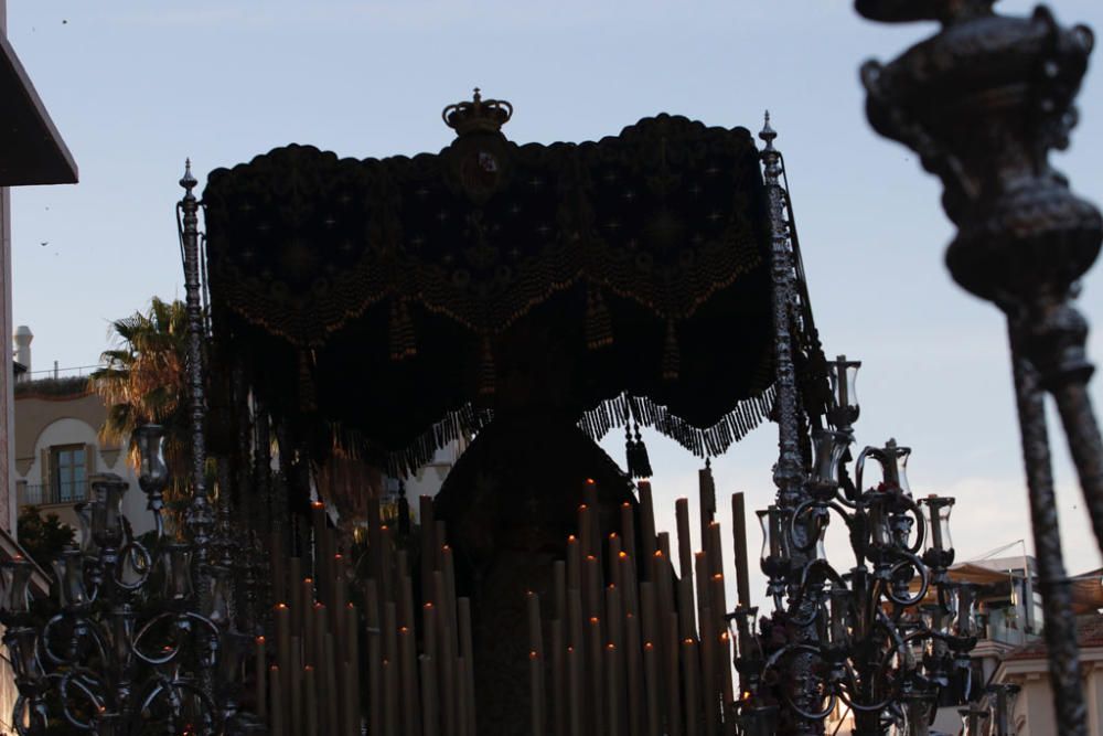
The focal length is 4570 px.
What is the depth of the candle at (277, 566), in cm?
1967.2
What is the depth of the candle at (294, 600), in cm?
1929.7
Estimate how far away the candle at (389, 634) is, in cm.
1864.1
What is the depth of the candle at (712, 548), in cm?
1892.2
